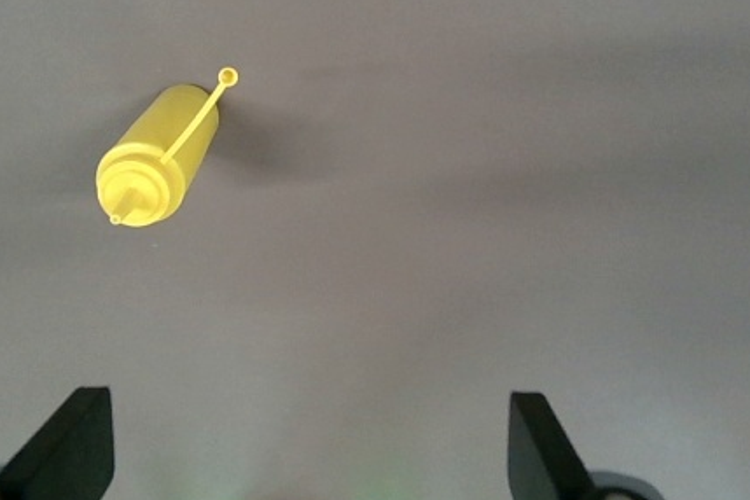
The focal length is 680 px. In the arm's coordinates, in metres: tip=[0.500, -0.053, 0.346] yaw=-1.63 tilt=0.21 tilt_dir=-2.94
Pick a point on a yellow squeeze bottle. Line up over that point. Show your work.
Yellow squeeze bottle: pixel (144, 175)
Where the gripper would land: (313, 91)
Gap right in the picture ≈ -0.090 m
Gap up in the picture ≈ -0.010 m
Picture right, in the arm's axes = (cos(yaw), sin(yaw)) = (cos(-1.63), sin(-1.63)) = (-0.059, -0.998)
Picture up, in the arm's axes = (-sin(yaw), cos(yaw)) = (0.998, -0.059)
Move = gap right × picture right + gap up × picture up = -0.090 × (-0.059, -0.998) + (-0.010) × (0.998, -0.059) = (-0.005, 0.090) m
Goal = tip + move = (0.500, -0.053) + (-0.005, 0.090) = (0.495, 0.037) m
Length of the move = √((-0.005)² + 0.090²) = 0.090 m
Lined up already (within 0.02 m)? 0.090 ≥ 0.02, so no
